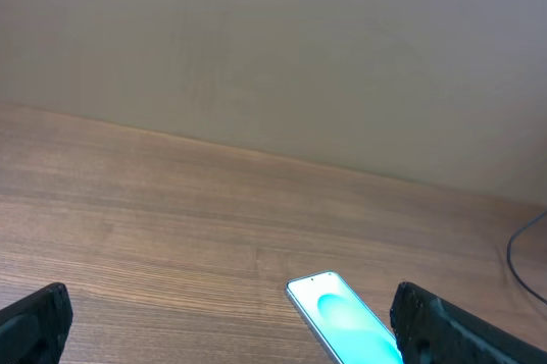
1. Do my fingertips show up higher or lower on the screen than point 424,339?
Higher.
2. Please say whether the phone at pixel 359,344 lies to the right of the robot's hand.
Yes.
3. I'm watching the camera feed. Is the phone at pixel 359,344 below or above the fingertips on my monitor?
Below.
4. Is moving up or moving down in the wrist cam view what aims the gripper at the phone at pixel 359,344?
Down.
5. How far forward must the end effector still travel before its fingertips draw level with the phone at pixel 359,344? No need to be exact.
Approximately 13 cm.
